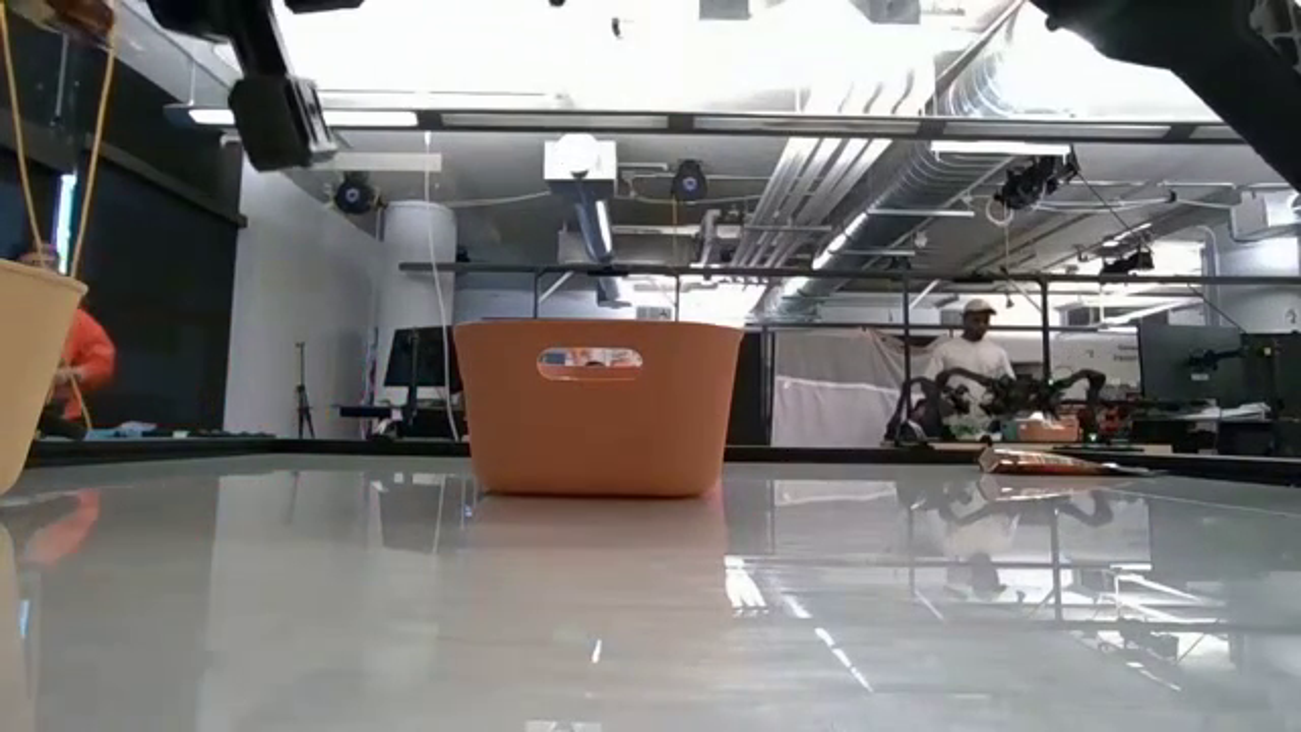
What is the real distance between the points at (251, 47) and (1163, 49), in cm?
42.7
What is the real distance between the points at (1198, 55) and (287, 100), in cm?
42.7
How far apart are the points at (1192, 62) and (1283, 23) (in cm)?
3.5
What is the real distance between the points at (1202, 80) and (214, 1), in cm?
46.1
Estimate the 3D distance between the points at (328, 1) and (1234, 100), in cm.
45.7
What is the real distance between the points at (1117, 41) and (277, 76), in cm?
40.2
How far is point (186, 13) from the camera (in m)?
0.242
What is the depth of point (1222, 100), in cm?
34.8
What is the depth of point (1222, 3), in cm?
30.9
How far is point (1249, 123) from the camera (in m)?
0.349
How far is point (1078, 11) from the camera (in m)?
0.345
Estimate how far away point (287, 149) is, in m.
0.250
